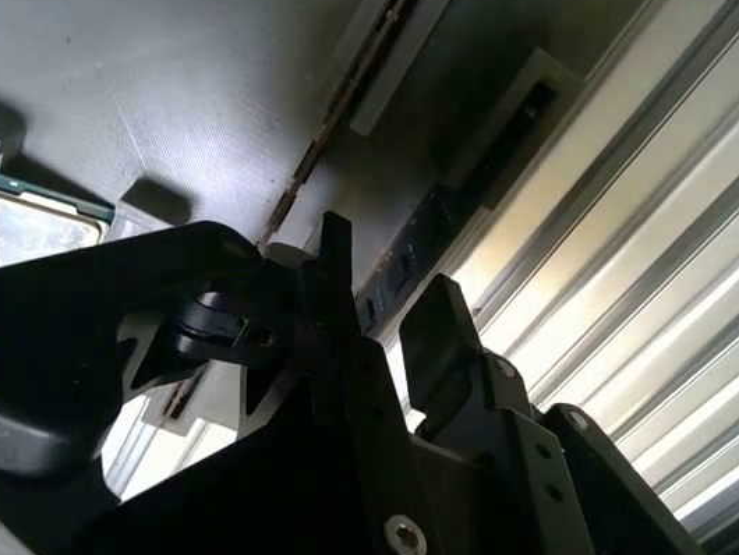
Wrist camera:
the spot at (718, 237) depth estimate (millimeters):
173
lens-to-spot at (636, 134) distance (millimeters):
156
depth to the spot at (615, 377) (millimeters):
200
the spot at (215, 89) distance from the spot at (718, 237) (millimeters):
156
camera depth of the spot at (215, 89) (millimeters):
140
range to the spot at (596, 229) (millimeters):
170
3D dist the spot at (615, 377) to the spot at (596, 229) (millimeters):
62
